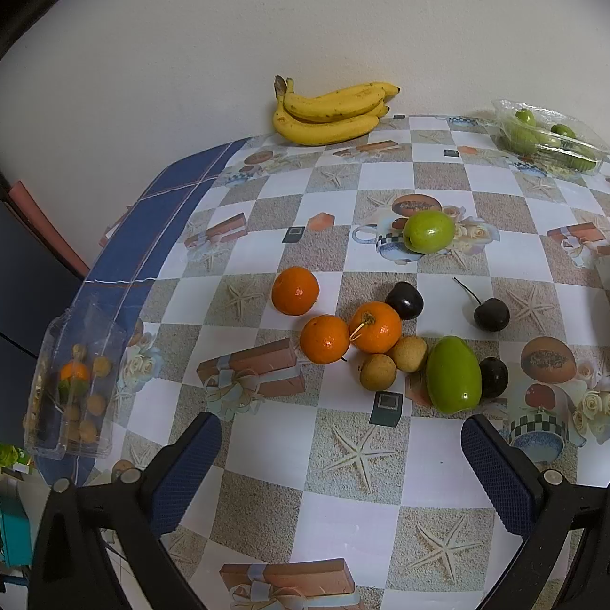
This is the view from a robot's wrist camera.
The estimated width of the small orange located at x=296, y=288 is 1.4 in.
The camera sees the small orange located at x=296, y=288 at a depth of 8.5 in.
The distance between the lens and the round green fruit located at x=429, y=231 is 8.7 in.
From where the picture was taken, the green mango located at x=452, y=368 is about 6.5 in away.
